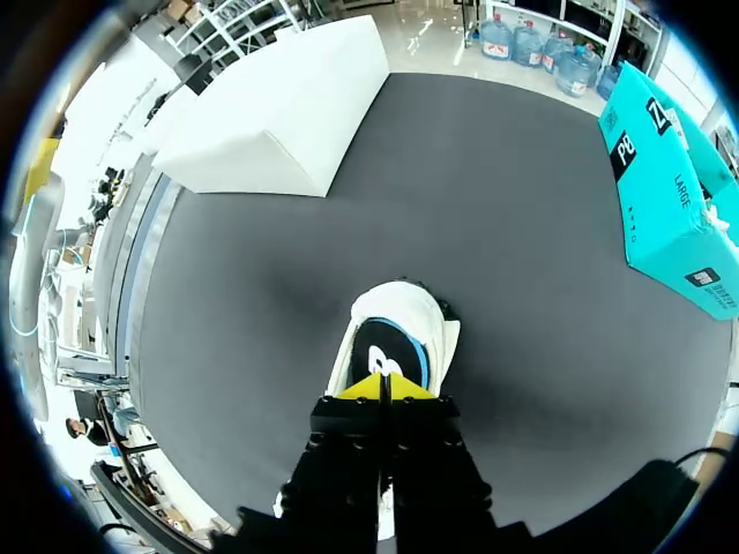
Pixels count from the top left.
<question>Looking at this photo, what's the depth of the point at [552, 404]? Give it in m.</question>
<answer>0.189 m</answer>
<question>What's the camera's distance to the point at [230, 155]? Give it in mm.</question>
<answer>211 mm</answer>
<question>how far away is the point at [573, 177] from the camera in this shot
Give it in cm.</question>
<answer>22.8 cm</answer>
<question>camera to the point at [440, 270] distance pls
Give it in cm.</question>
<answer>24.5 cm</answer>
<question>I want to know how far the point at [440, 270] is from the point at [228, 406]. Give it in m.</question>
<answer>0.353 m</answer>
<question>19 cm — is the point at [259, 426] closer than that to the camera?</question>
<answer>Nope</answer>
